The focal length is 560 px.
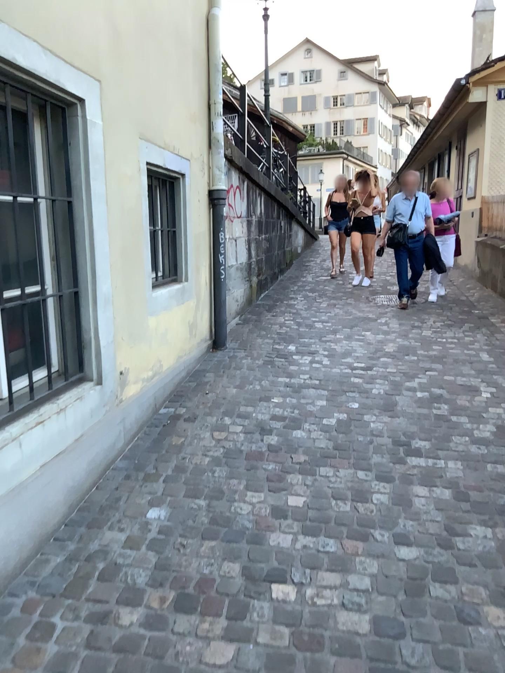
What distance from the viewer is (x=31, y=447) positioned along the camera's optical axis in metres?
2.18

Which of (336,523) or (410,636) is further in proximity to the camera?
(336,523)

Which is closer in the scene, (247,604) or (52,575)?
(247,604)

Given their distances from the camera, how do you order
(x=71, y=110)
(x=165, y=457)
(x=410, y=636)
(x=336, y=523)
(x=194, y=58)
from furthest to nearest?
(x=194, y=58) > (x=165, y=457) > (x=71, y=110) > (x=336, y=523) > (x=410, y=636)

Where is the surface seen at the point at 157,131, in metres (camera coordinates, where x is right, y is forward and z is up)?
(-0.58, 3.50, 1.24)

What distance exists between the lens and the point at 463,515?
241 cm

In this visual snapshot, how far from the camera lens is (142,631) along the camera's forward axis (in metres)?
1.76

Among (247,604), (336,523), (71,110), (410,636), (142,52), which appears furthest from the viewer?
(142,52)

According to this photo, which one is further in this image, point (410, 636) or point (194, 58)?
point (194, 58)

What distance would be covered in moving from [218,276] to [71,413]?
258cm

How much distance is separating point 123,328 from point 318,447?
4.07 feet

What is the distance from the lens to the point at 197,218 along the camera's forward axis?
4418mm

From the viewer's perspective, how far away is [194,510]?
244 centimetres

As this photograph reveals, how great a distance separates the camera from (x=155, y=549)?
7.12ft

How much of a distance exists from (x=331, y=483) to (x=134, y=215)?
179cm

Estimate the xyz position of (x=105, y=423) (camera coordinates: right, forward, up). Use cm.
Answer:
(-74, 283, -48)

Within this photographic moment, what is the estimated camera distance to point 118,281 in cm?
296

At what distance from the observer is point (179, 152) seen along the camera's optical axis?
394 cm

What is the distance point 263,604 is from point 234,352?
9.90ft

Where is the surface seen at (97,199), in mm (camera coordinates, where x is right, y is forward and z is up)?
(-745, 2707, 625)

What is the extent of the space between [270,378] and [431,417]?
1208 mm

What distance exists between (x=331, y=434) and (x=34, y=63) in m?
2.33

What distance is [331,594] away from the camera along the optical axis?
1.94 m
